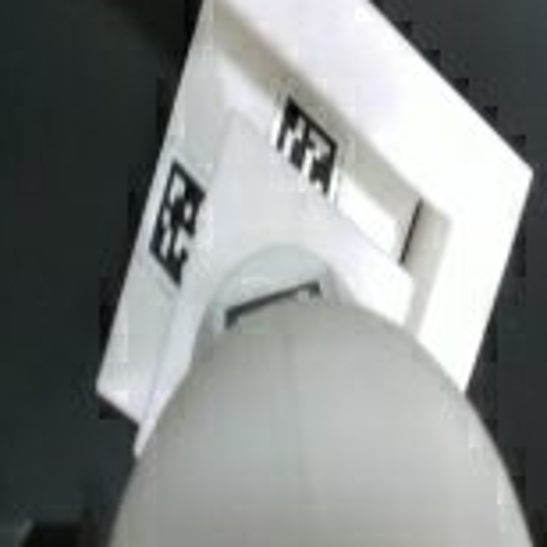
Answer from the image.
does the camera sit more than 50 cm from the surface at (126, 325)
Nope

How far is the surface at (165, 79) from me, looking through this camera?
Approx. 19.7 cm

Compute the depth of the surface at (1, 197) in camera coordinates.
Approx. 19.5 cm

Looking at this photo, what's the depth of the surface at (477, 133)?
Approx. 18.1 cm

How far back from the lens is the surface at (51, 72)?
Approx. 19.3 cm

